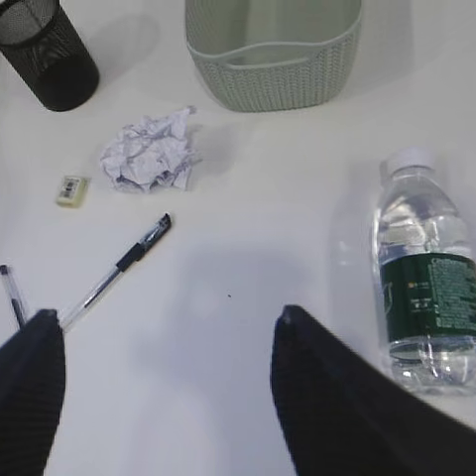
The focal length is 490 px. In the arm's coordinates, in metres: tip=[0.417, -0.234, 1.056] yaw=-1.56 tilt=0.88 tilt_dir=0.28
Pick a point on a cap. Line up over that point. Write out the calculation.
Cap: pixel (413, 156)
Going straight down, the gripper lands at: (275, 392)
Error right in the image: about 0.124 m
Error up in the image: about 0.165 m
Image right, in the arm's axes = (cos(yaw), sin(yaw)) = (cos(-1.56), sin(-1.56)) = (0.011, -1.000)
Image up, in the arm's axes = (-sin(yaw), cos(yaw)) = (1.000, 0.011)
Move = error right * image right + error up * image up = 0.124 * (0.011, -1.000) + 0.165 * (1.000, 0.011) = (0.166, -0.122) m
Target = tip + move = (0.417, -0.234) + (0.166, -0.122) = (0.583, -0.356) m
Length of the move = sqrt(0.166^2 + (-0.122)^2) = 0.206 m
Lined up to begin with (within 0.02 m)? 0.206 >= 0.02, so no
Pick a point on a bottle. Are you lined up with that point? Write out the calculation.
Bottle: pixel (426, 275)
Going straight down, the gripper lands at: (275, 392)
Error right in the image: about 0.109 m
Error up in the image: about 0.065 m
Image right, in the arm's axes = (cos(yaw), sin(yaw)) = (cos(-1.56), sin(-1.56)) = (0.011, -1.000)
Image up, in the arm's axes = (-sin(yaw), cos(yaw)) = (1.000, 0.011)
Move = error right * image right + error up * image up = 0.109 * (0.011, -1.000) + 0.065 * (1.000, 0.011) = (0.066, -0.108) m
Target = tip + move = (0.417, -0.234) + (0.066, -0.108) = (0.483, -0.342) m
Length of the move = sqrt(0.066^2 + (-0.108)^2) = 0.127 m
Lined up (within 0.02 m)? 0.127 >= 0.02, so no
